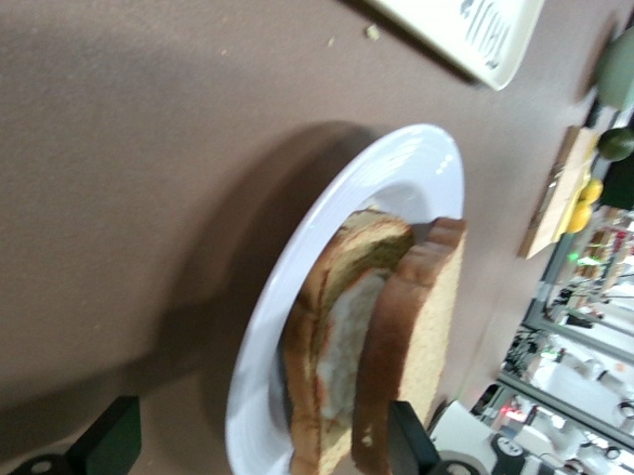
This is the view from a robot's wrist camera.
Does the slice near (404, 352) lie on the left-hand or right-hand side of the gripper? right
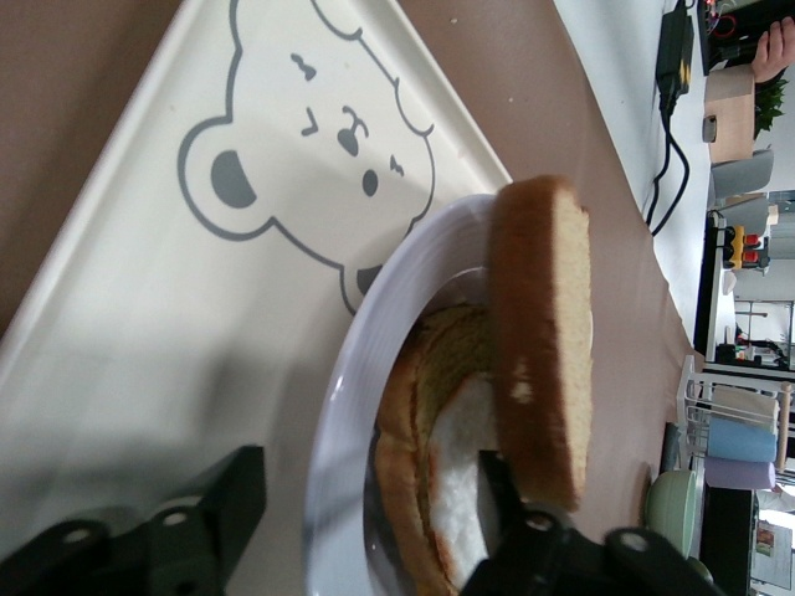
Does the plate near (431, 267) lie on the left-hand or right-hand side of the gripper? right
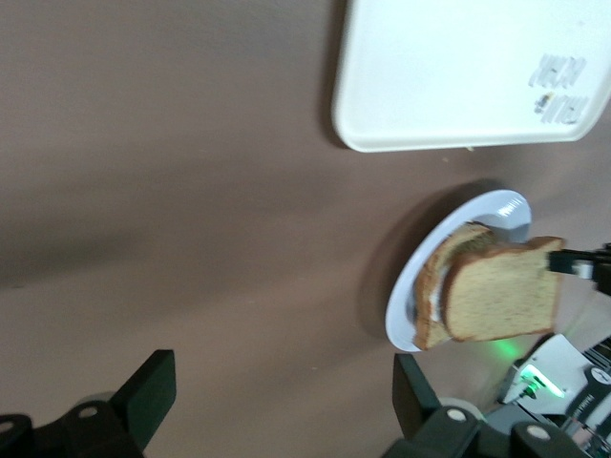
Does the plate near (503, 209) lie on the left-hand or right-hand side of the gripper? right
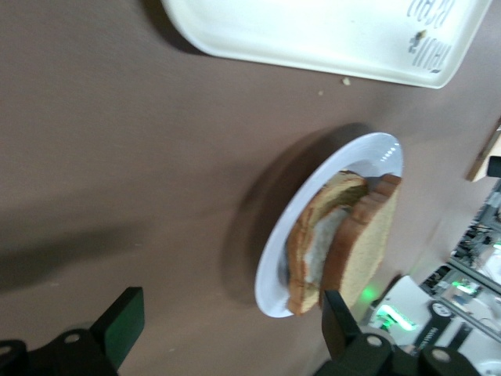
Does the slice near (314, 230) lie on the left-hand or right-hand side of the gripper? right
